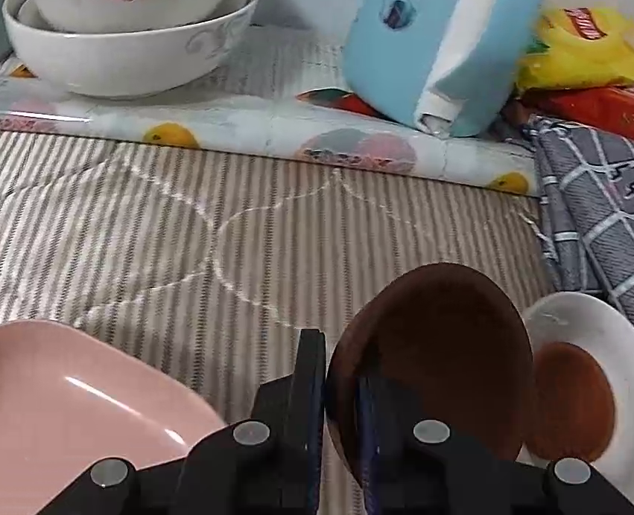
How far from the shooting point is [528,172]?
32.0cm

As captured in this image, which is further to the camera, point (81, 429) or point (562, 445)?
point (562, 445)

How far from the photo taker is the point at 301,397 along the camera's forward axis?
8.9 cm

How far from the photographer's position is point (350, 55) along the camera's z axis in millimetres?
343

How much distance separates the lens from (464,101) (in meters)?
0.311

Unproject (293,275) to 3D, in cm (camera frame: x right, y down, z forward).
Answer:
(-1.3, 1.0, 26.1)

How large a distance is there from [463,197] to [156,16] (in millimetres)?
247

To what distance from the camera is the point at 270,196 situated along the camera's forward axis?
0.288 meters

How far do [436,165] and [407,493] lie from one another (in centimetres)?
26.9

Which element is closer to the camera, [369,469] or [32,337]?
[369,469]

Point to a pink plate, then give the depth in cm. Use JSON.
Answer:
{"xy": [39, 446], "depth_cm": 16.6}

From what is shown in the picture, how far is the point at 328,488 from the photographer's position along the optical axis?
7.90 inches

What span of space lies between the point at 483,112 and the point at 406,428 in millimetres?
316

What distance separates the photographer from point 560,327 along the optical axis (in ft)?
0.743

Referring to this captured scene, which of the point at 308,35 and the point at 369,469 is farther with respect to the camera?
the point at 308,35

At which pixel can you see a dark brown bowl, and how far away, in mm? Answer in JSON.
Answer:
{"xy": [435, 365], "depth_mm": 125}

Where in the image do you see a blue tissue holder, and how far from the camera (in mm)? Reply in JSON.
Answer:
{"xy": [456, 1], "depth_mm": 256}

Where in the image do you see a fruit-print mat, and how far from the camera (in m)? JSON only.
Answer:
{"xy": [194, 117], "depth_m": 0.278}

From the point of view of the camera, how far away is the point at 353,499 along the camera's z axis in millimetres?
200

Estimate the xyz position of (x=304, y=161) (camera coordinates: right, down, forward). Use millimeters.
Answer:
(-9, -64, 302)

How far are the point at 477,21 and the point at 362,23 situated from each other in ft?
0.364
